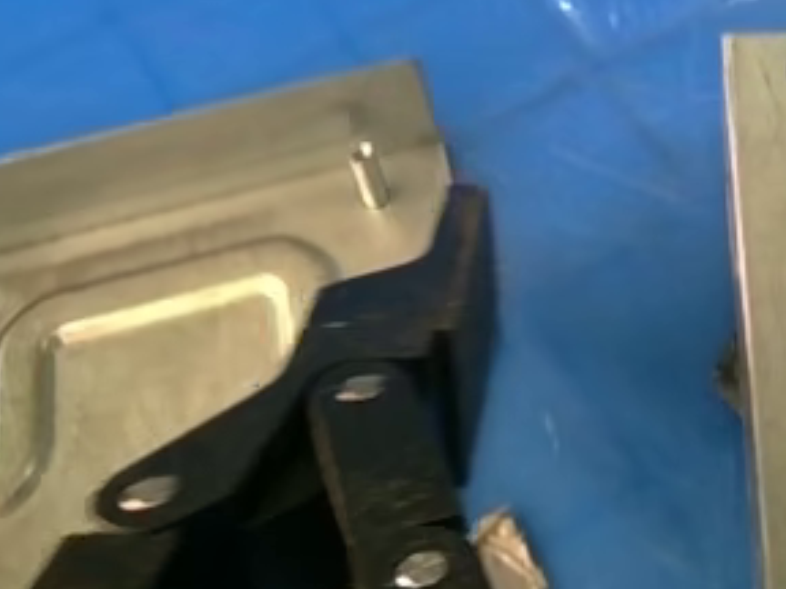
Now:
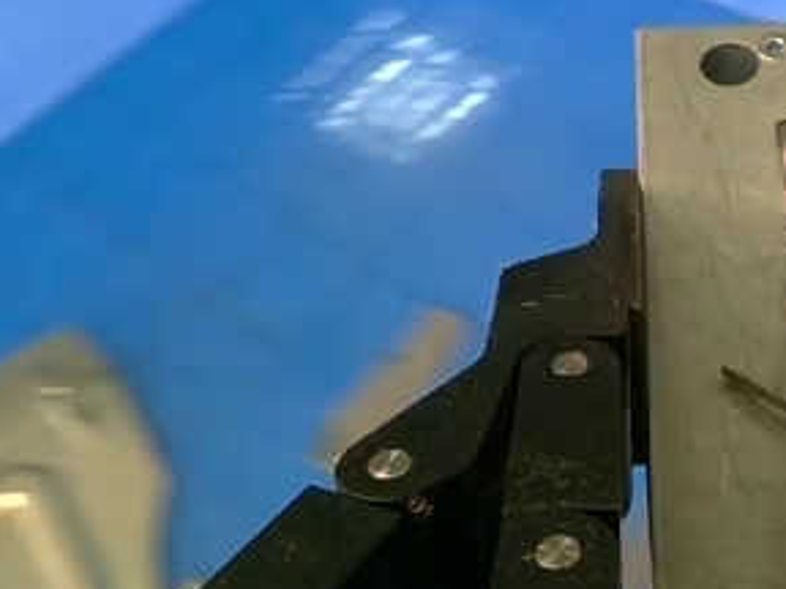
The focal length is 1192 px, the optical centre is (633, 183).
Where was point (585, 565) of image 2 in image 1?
on the gripper
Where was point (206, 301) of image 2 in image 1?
[585, 77]
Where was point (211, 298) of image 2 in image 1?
[594, 76]
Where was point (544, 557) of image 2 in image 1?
on the gripper
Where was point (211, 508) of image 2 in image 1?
[536, 387]
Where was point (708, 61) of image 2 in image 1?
moved
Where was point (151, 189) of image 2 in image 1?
out of view
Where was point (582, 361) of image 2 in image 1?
on the gripper
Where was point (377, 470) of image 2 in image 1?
on the gripper
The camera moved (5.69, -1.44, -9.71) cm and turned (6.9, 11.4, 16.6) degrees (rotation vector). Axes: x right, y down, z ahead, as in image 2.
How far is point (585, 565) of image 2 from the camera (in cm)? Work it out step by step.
Same point in image 1: it moves with the camera, so can't triangulate
Estimated depth ≈ 9.4 cm
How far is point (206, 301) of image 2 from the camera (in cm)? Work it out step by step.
Same point in image 1: (585, 77)
Lens distortion: small
Corrected for the turn = (585, 77) rotated by (-6.9, -11.4, -16.6) degrees = (337, 272)
Shift in x = 337 − 206 = 131 px
Pixels from centre = 337 − 633 = -296 px
Depth = (focal length × move right − pixels from centre × move ahead) / shift = (1192 × 5.69 − (-296) × (-9.71)) / 131 = (6782.48 − 2874.16) / 131 = 3908.32 / 131 = 29.8 cm
